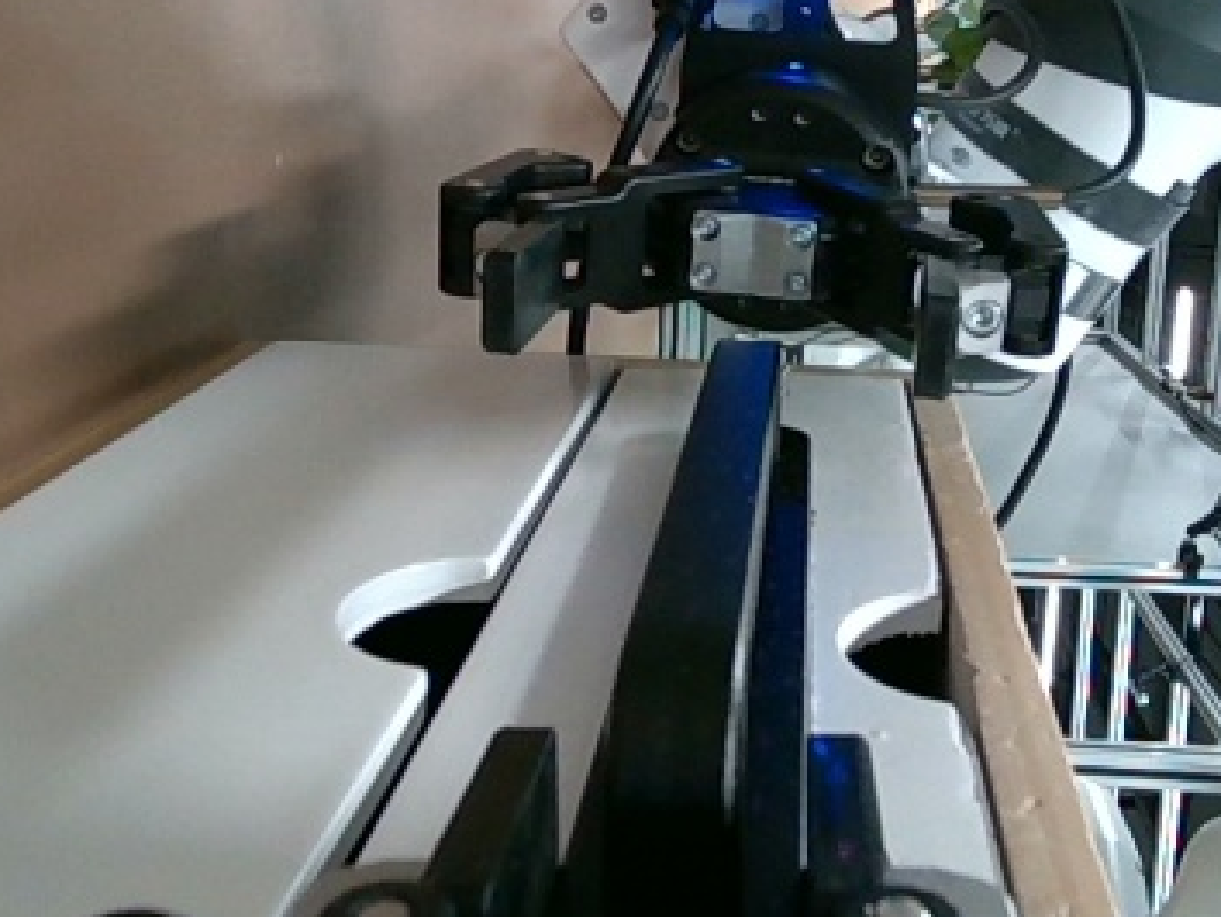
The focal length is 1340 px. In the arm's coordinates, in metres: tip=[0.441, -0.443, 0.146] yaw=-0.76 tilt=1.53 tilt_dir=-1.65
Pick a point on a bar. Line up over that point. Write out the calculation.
Bar: at (698, 598)
Going straight down, the gripper lands at: (675, 806)
Error right in the image ≈ 0.020 m
Error up in the image ≈ 0.016 m
Image right, in the arm's axes = (cos(yaw), sin(yaw)) = (cos(-0.76), sin(-0.76)) = (0.725, -0.689)
Image up, in the arm's axes = (-sin(yaw), cos(yaw)) = (0.689, 0.725)
Move = error right × image right + error up × image up = 0.020 × (0.725, -0.689) + 0.016 × (0.689, 0.725) = (0.026, -0.002) m
New position = tip + move = (0.441, -0.443) + (0.026, -0.002) = (0.467, -0.445) m
Distance to move = √(0.026² + (-0.002)²) = 0.026 m
Lined up to begin with (within 0.02 m)? 0.026 ≥ 0.02, so no
